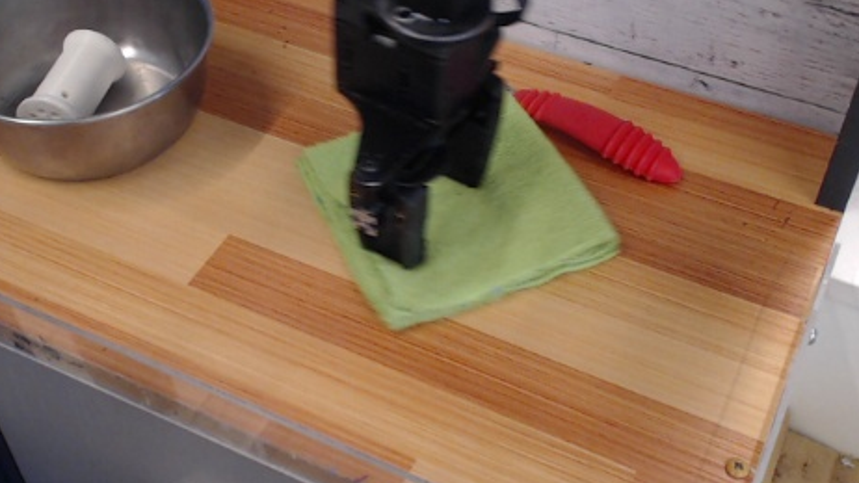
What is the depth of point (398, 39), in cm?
39.8
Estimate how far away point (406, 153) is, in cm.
40.6
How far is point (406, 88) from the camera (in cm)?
41.2
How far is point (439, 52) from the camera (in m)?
0.392
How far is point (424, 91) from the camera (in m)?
0.408
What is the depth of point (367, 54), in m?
0.411
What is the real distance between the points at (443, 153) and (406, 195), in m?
0.078
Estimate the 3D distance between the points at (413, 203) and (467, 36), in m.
0.066
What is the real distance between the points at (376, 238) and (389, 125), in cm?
5.6
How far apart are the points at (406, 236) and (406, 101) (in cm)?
5.1
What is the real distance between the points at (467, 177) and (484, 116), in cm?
3.8
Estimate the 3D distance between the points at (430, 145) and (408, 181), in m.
0.025
